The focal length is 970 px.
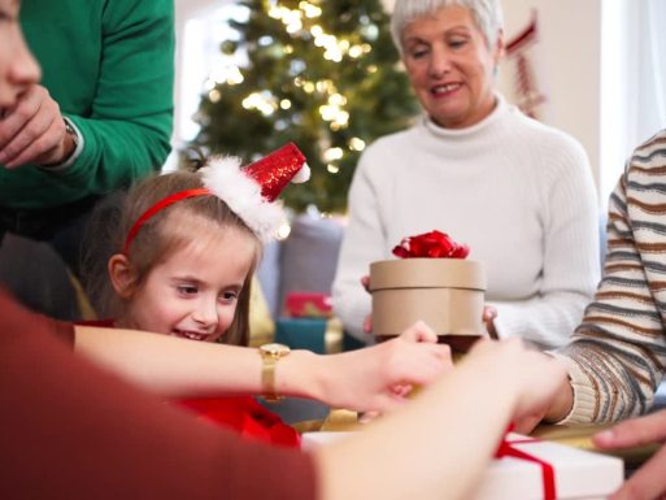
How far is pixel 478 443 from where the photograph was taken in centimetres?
65

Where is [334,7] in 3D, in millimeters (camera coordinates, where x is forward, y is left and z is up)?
(4848, -6, 1211)

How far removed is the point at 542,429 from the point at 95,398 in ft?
2.47

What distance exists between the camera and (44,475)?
53 centimetres

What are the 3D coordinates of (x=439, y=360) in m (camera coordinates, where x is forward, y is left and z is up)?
(1.13, -0.12, -0.13)

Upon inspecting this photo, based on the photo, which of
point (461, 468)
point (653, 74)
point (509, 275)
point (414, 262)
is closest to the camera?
point (461, 468)

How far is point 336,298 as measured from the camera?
252 centimetres

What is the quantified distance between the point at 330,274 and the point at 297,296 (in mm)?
498

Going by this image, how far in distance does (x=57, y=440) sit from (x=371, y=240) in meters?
2.03

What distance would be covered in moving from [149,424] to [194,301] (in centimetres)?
107

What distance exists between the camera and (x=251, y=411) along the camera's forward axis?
4.30ft

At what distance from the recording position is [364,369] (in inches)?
45.4

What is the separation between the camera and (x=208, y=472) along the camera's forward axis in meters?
0.55

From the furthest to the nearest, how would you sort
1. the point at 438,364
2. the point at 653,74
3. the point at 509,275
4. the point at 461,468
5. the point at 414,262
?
the point at 653,74, the point at 509,275, the point at 414,262, the point at 438,364, the point at 461,468

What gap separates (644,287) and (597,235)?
0.91 m

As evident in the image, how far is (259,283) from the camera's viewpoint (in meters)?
4.76

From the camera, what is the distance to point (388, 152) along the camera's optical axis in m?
2.64

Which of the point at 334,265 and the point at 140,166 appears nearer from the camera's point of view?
the point at 140,166

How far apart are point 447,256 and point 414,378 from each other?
536mm

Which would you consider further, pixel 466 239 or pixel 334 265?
pixel 334 265

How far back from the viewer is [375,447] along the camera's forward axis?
2.05 ft

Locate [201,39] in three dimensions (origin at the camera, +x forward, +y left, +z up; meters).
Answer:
(7.97, 1.08, 1.73)

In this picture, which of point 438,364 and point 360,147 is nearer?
point 438,364
